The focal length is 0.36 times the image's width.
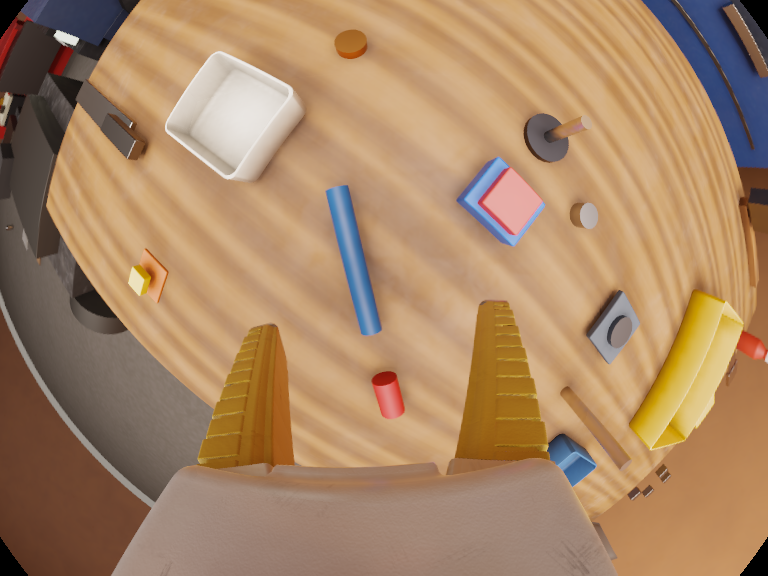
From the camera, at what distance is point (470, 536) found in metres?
0.027

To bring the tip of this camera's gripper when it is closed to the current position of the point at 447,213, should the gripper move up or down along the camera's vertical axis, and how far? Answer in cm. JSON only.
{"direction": "up", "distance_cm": 9.4}

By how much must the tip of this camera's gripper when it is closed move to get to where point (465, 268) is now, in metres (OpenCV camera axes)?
(0.079, -0.046, 0.080)

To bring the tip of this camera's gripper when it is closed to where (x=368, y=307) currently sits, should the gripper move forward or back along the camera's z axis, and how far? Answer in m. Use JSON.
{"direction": "forward", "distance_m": 0.069}

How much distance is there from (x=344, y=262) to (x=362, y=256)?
0.052ft

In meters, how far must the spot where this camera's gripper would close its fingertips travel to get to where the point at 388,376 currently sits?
0.116

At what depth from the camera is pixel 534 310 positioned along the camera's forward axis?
0.257m

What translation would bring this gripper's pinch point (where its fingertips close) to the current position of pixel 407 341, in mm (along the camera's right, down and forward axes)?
(27, 24, 100)

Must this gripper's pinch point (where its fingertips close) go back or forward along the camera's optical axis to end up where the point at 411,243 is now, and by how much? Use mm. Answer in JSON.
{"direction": "forward", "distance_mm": 75}

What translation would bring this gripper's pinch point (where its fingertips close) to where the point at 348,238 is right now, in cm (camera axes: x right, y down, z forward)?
(-2.5, -6.8, 5.4)

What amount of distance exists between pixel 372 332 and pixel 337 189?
0.125 metres

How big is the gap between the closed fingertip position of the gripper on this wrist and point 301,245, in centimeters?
12.4

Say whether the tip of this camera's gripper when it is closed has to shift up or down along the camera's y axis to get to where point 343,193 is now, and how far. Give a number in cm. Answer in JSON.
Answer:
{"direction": "up", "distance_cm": 10.4}

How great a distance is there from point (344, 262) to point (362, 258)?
1.5 cm

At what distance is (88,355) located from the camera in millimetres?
1329

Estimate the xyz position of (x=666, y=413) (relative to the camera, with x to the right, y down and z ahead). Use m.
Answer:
(0.453, 0.201, 0.240)

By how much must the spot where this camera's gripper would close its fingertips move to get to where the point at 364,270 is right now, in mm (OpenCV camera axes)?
(-13, -43, 64)

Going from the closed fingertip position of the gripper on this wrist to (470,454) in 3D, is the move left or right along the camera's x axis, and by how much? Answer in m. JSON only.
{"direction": "right", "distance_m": 0.025}

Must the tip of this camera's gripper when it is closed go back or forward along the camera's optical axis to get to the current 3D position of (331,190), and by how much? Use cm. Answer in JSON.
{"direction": "forward", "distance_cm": 4.5}

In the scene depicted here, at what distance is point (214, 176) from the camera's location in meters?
0.224
